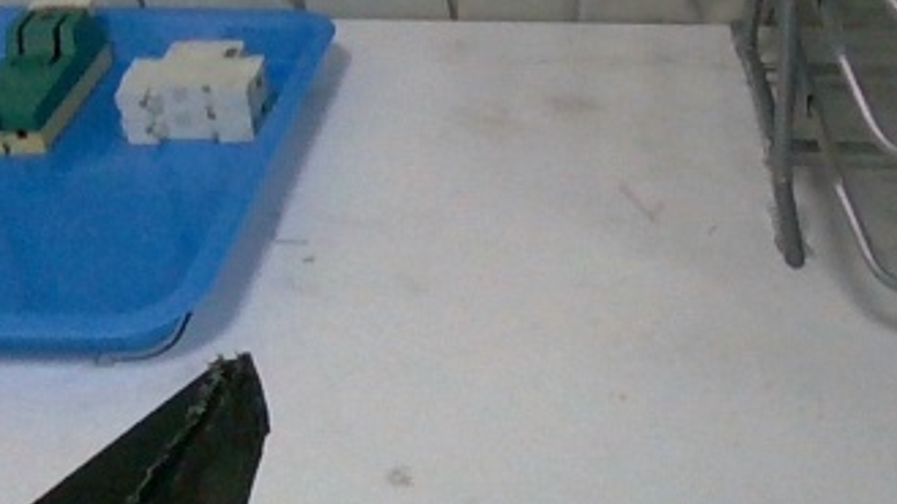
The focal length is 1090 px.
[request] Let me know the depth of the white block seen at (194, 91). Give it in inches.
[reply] About 23.5 inches
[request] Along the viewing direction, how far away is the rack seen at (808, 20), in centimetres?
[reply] About 55.0 centimetres
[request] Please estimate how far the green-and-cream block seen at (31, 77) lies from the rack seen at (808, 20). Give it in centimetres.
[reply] About 44.3 centimetres
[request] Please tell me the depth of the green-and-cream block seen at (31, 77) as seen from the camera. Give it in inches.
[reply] About 24.8 inches
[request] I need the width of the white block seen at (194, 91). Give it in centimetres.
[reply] About 8.0 centimetres
